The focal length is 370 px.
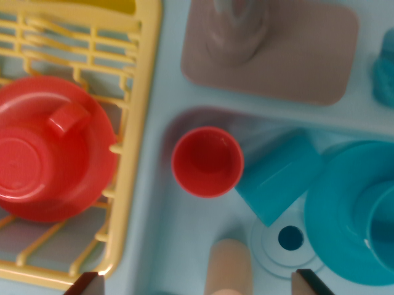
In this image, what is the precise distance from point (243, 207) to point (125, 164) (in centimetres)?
10.5

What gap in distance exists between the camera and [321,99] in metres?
0.191

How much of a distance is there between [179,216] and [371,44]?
16.5 cm

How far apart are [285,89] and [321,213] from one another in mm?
111

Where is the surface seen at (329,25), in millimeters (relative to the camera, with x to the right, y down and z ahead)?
(62, -61, 182)

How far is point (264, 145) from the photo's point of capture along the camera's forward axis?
264mm

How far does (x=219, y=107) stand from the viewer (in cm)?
21.0

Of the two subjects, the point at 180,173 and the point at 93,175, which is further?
the point at 93,175

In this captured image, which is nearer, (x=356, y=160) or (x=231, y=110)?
(x=231, y=110)

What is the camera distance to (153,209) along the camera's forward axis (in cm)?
22.7

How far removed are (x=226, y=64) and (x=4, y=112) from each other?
15.5 centimetres

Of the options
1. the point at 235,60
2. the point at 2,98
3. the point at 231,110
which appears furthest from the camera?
the point at 2,98

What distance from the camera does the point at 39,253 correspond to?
0.226 m

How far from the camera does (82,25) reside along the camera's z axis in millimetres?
233

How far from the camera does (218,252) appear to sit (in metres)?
0.250

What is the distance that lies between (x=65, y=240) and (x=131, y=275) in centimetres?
5.8

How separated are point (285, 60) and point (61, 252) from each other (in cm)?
17.1

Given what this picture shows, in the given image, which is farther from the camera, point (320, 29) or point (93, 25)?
point (93, 25)

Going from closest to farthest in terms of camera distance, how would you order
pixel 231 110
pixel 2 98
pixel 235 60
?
pixel 235 60 → pixel 231 110 → pixel 2 98

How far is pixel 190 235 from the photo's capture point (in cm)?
27.5

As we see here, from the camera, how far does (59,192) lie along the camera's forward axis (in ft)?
0.793

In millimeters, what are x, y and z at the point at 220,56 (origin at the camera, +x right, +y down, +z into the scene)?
(9, -44, 173)

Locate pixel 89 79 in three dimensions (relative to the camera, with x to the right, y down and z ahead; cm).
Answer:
(-7.5, -5.0, 25.8)
